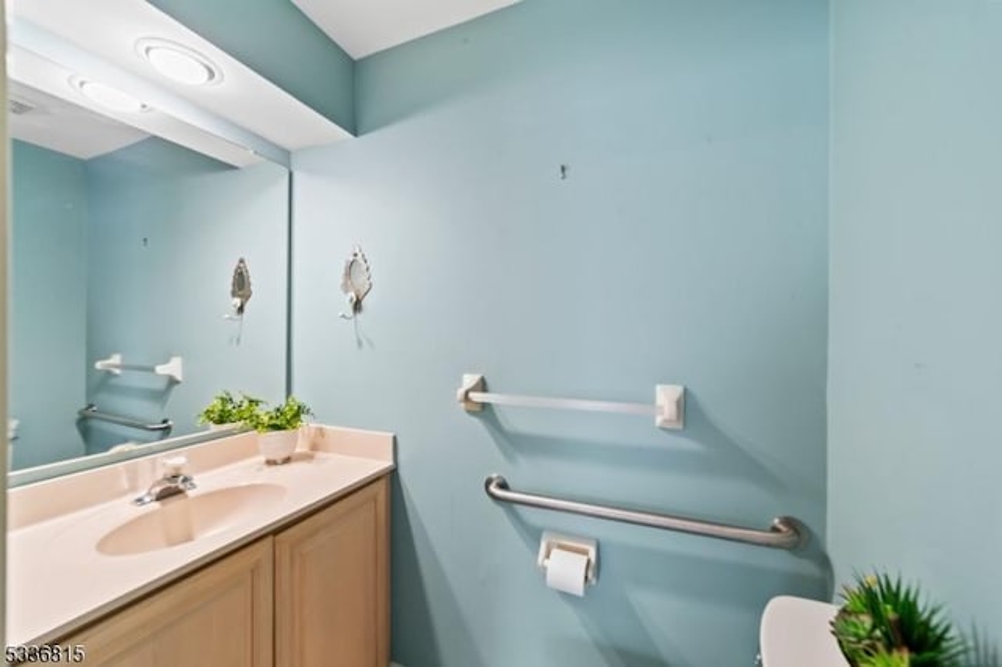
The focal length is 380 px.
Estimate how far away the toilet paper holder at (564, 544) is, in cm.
113.1
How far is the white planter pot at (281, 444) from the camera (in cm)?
139.2
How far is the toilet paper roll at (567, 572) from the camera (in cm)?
106.2
